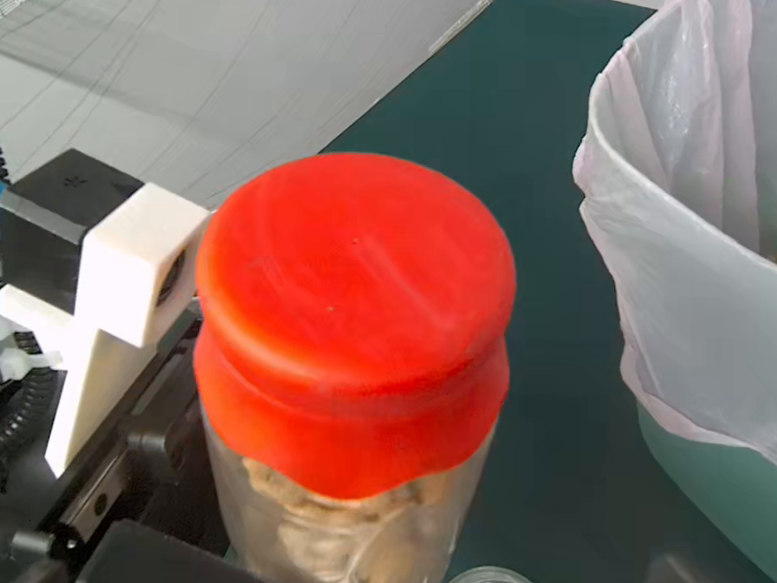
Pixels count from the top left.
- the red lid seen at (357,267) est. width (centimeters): 5.0
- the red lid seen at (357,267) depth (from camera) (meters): 0.103
